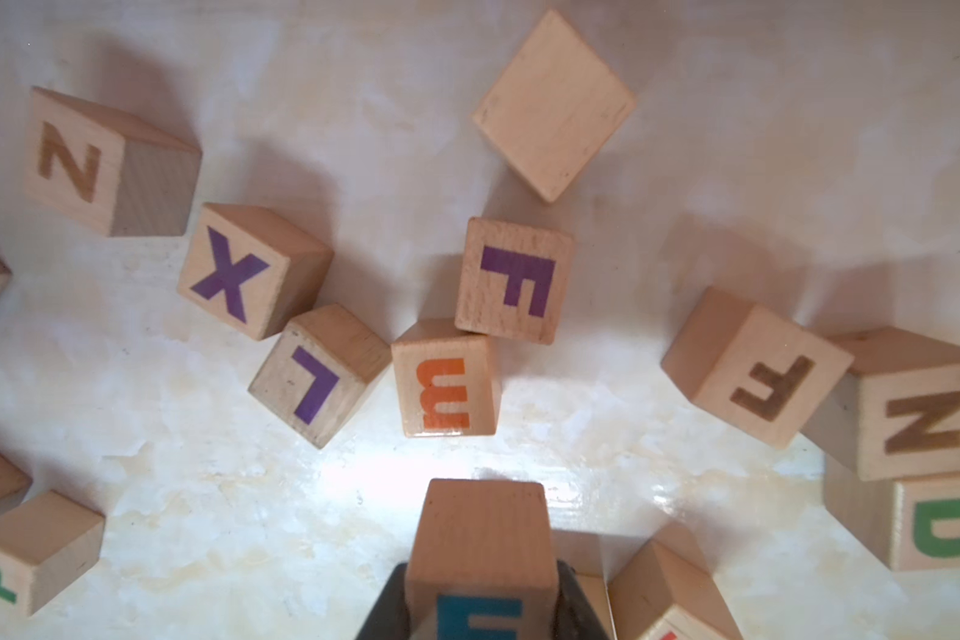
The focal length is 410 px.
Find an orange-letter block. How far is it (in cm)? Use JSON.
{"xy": [442, 359], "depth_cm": 12.0}
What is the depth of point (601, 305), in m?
0.139
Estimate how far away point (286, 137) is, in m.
0.139
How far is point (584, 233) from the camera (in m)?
0.134
